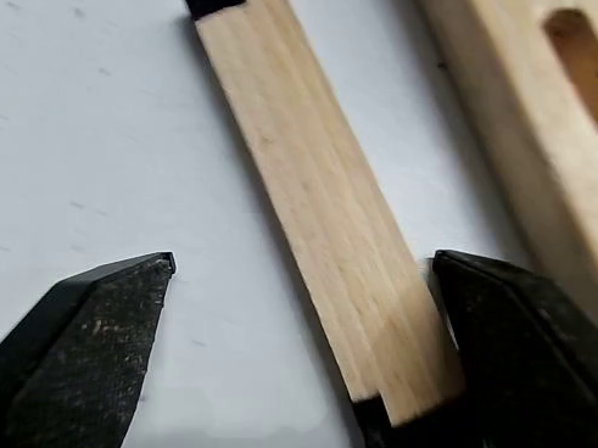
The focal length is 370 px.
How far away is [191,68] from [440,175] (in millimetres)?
82

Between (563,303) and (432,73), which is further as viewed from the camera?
(432,73)

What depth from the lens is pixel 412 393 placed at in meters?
0.083

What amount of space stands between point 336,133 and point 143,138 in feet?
0.190

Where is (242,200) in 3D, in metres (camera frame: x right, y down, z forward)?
(-0.016, -0.007, 0.106)

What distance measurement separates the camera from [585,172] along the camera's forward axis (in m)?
0.085

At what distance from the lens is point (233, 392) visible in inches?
3.68

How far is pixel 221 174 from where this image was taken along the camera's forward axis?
0.108m

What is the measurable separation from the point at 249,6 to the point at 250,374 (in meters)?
0.101

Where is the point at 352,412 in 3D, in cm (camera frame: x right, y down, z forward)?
(1.4, 4.8, 9.2)

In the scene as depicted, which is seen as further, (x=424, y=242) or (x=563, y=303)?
(x=424, y=242)

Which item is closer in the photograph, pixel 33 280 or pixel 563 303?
pixel 563 303

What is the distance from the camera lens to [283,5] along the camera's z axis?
10.5cm

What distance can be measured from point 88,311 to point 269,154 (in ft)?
0.181

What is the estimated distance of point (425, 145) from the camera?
0.358 feet

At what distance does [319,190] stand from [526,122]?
0.051 meters

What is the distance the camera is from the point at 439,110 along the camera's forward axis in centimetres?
11.1

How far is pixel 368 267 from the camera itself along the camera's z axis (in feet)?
0.292

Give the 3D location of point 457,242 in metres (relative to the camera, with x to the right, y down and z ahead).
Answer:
(0.044, 0.005, 0.103)

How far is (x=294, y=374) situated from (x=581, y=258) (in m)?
0.072

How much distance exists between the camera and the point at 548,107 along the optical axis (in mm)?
89
